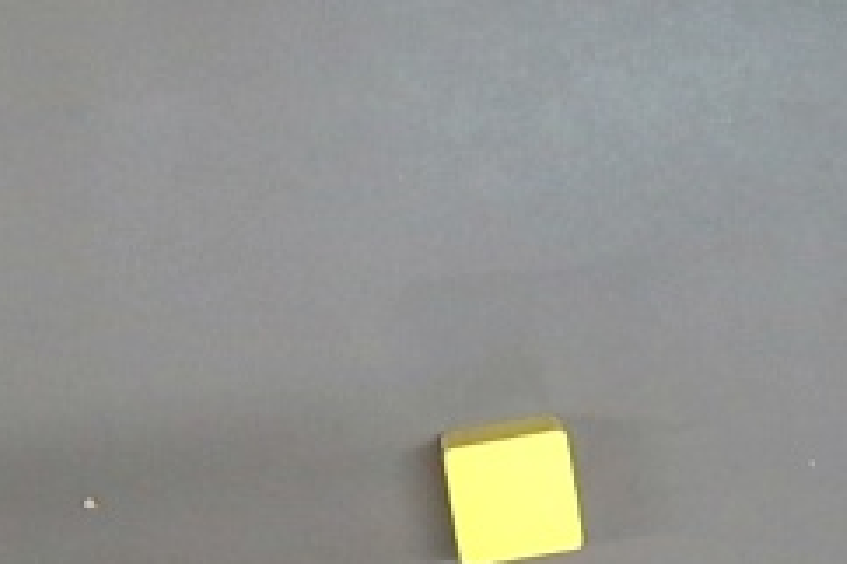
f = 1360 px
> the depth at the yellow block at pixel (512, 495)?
21.4 inches from the camera.
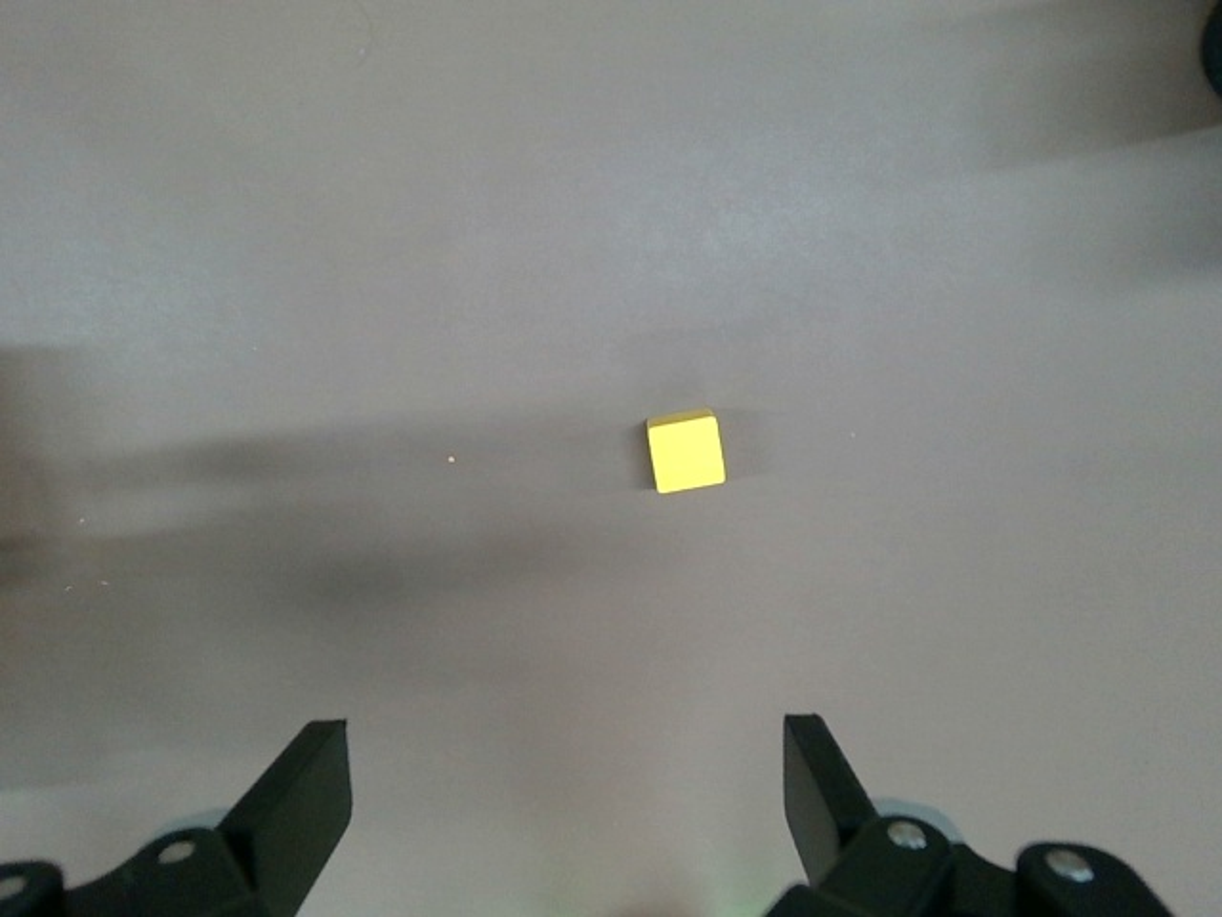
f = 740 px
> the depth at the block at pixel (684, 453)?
20.9 inches from the camera.
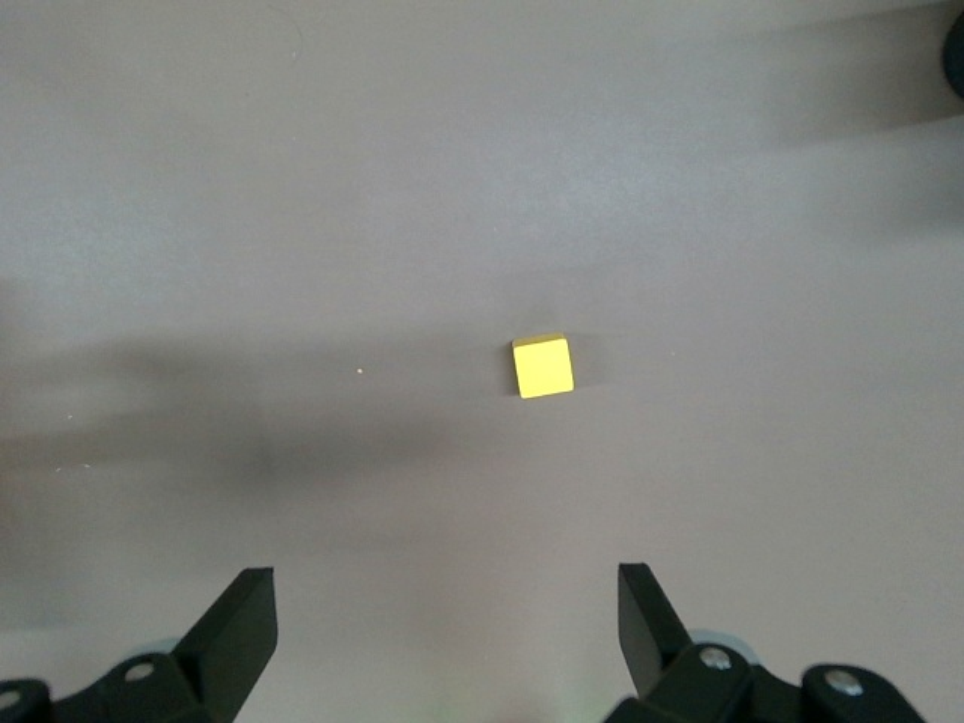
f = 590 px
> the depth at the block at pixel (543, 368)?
21.2 inches from the camera.
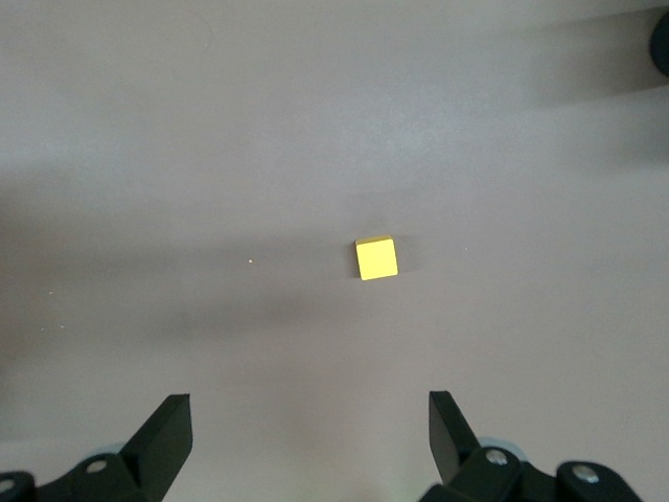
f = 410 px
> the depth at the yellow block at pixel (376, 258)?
21.4 inches from the camera.
